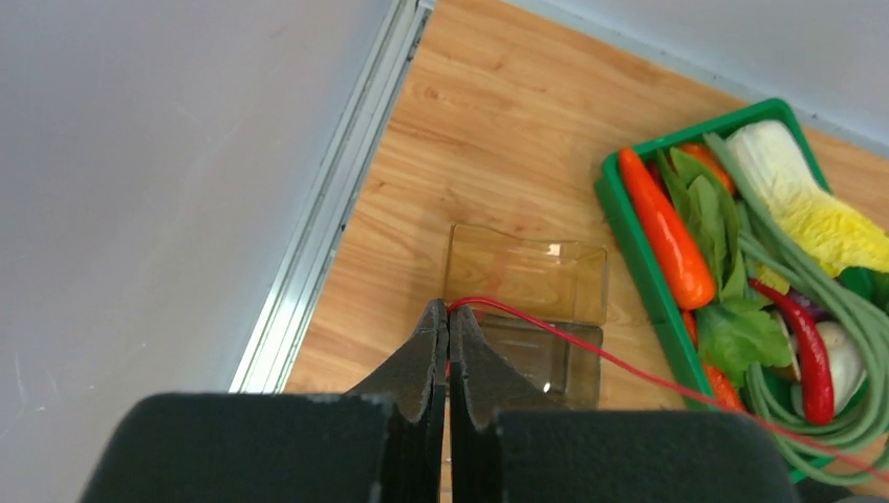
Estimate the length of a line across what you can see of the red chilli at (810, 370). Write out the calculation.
Actual span: about 13.6 cm
Endpoints: (778, 292), (831, 419)
Span in the image = sqrt((831 - 778)^2 + (419 - 292)^2) = 138 px
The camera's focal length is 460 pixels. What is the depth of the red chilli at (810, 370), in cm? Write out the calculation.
Distance = focal length * actual span / span in the image = 460 * 13.6 / 138 = 45.3 cm
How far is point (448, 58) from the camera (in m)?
0.53
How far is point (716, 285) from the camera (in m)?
0.46
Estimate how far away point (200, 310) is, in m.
0.34
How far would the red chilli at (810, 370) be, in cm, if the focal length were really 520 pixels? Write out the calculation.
Distance = focal length * actual span / span in the image = 520 * 13.6 / 138 = 51.2 cm
